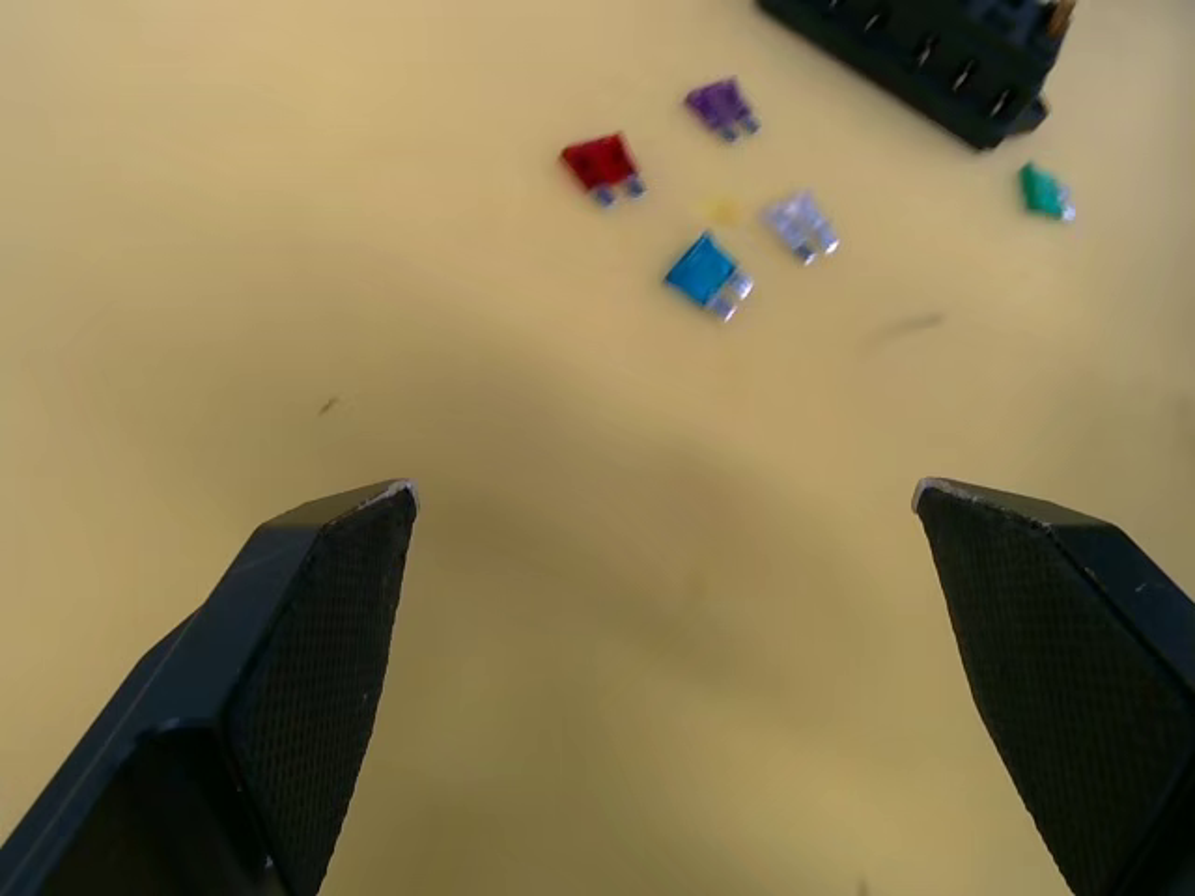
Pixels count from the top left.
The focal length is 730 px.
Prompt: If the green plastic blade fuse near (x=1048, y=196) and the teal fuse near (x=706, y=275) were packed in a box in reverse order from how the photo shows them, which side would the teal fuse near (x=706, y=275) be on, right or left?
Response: Right

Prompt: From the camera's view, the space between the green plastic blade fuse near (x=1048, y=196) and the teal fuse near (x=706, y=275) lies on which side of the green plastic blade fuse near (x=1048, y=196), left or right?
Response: Left

